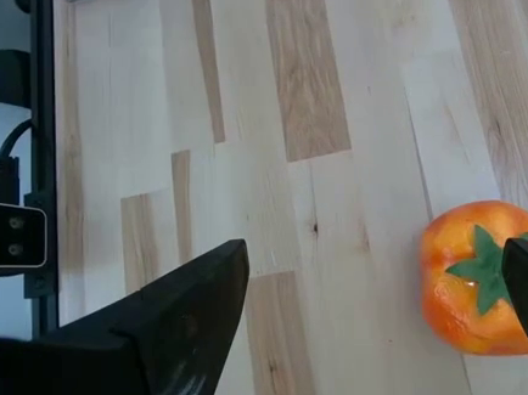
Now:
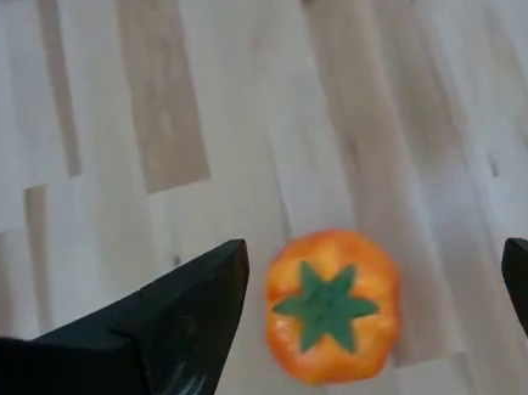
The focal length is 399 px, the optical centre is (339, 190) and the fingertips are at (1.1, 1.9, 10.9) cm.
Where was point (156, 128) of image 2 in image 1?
[298, 98]
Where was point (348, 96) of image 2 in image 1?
[492, 74]
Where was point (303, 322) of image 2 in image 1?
[479, 286]
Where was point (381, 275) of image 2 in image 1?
out of view
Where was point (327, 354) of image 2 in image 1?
[502, 319]
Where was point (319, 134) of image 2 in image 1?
[461, 109]
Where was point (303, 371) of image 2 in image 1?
[472, 336]
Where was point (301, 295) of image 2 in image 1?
[476, 259]
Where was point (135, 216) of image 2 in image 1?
[275, 182]
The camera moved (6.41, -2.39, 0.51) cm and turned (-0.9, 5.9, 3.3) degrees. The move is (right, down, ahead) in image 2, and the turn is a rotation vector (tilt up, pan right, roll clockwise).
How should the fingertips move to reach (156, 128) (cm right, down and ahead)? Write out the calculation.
Match in image 1: (298, 98)
Lens distortion: small
With the camera's turn undone = (298, 98) rotated by (0.9, -5.9, -3.3) degrees = (250, 94)
Shift in x = 250 - 156 = 94 px
Pixels from centre = 250 - 339 = -89 px
Depth = (focal length * move right - pixels from centre * move ahead) / shift = (399 * 6.41 - (-89) * 0.51) / 94 = (2557.59 - (-45.39)) / 94 = 2602.98 / 94 = 27.7 cm
Right of the camera: about -12.9 cm
Down from the camera: about -4.4 cm
From the fingertips = (right, down, depth) - fingertips = (-12.9, -4.4, 27.7) - (1.1, 1.9, 10.9) = (-14.0, -6.3, 16.8) cm
Between the fingers? no
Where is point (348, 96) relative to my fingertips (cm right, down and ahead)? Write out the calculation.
Match in image 1: (492, 74)
Lens distortion: small
With the camera's turn undone = (492, 74) rotated by (0.9, -5.9, -3.3) degrees = (440, 64)
Shift in x = 440 - 348 = 92 px
Pixels from centre = 440 - 339 = 101 px
Depth = (focal length * move right - pixels from centre * move ahead) / shift = (399 * 6.41 - 101 * 0.51) / 92 = (2557.59 - 51.51) / 92 = 2506.08 / 92 = 27.2 cm
Right of the camera = (x - centre x) * depth / focal length = (348 - 339) * 27.2 / 399 = 0.6 cm
Down from the camera = (y - centre y) * depth / focal length = (96 - 190) * 27.2 / 399 = -6.4 cm
From the fingertips = (right, down, depth) - fingertips = (0.6, -6.4, 27.2) - (1.1, 1.9, 10.9) = (-0.5, -8.3, 16.3) cm
Between the fingers? no
